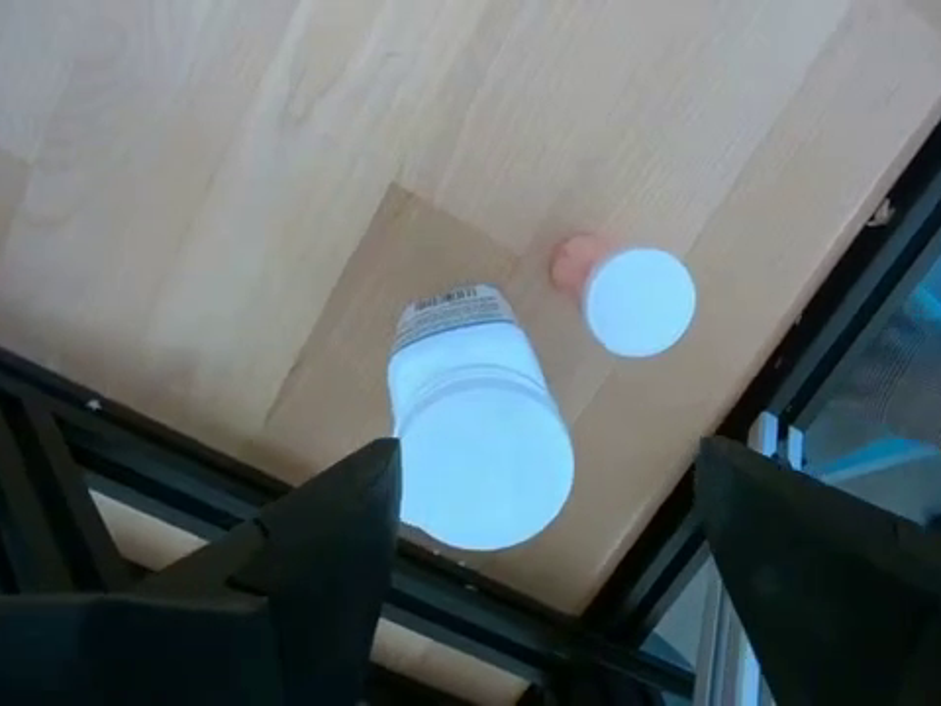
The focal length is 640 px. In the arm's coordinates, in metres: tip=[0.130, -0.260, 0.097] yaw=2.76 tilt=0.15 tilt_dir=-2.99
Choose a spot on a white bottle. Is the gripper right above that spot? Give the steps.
White bottle: at (477, 422)
Going straight down, the gripper lands at: (520, 419)
Error right in the image ~ -0.009 m
Error up in the image ~ 0.001 m
Image right, in the arm's axes = (cos(yaw), sin(yaw)) = (cos(2.76), sin(2.76)) = (-0.928, 0.372)
Image up, in the arm's axes = (-sin(yaw), cos(yaw)) = (-0.372, -0.928)
Move = error right * image right + error up * image up = -0.009 * (-0.928, 0.372) + 0.001 * (-0.372, -0.928) = (0.008, -0.004) m
New position = tip + move = (0.130, -0.260) + (0.008, -0.004) = (0.138, -0.264) m
Length of the move = sqrt(0.008**2 + (-0.004)**2) = 0.009 m
Lined up (within 0.02 m)? 0.009 < 0.02, so yes
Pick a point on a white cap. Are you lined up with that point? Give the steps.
White cap: at (640, 297)
Going straight down, the gripper lands at: (520, 419)
Error right in the image ~ 0.031 m
Error up in the image ~ 0.022 m
Image right, in the arm's axes = (cos(yaw), sin(yaw)) = (cos(2.76), sin(2.76)) = (-0.928, 0.372)
Image up, in the arm's axes = (-sin(yaw), cos(yaw)) = (-0.372, -0.928)
Move = error right * image right + error up * image up = 0.031 * (-0.928, 0.372) + 0.022 * (-0.372, -0.928) = (-0.037, -0.009) m
New position = tip + move = (0.130, -0.260) + (-0.037, -0.009) = (0.093, -0.269) m
Length of the move = sqrt((-0.037)**2 + (-0.009)**2) = 0.038 m
Lined up (within 0.02 m)? 0.038 >= 0.02, so no
